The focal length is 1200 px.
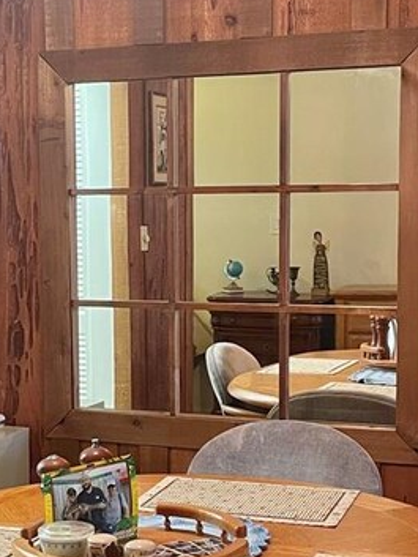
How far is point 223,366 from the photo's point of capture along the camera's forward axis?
348 cm

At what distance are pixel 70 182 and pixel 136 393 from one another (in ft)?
2.16

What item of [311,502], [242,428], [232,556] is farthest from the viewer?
[242,428]

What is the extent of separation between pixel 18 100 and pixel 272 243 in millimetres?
877

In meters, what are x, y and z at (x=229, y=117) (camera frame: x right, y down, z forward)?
(0.06, -0.45, 3.42)

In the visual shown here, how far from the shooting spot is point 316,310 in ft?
11.1

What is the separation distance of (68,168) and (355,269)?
89 centimetres

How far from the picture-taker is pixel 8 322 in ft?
12.0

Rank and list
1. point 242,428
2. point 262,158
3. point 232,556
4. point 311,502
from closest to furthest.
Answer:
point 232,556 → point 311,502 → point 242,428 → point 262,158

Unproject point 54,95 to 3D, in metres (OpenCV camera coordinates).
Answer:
(-0.46, -0.54, 3.54)

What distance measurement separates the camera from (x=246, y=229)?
3446 millimetres

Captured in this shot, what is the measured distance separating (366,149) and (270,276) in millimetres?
440

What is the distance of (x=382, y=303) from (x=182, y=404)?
2.14 ft

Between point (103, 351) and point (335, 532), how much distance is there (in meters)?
1.52

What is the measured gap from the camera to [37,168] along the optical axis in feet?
11.7

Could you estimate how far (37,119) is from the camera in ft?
11.7

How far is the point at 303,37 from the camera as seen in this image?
130 inches

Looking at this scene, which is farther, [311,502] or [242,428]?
[242,428]

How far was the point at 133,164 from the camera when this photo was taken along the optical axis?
11.5 ft

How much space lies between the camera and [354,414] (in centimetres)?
339

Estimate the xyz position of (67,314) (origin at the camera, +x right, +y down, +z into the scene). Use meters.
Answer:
(-0.43, 0.11, 3.59)

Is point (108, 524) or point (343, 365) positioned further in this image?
point (343, 365)

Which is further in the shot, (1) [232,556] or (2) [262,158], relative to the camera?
(2) [262,158]
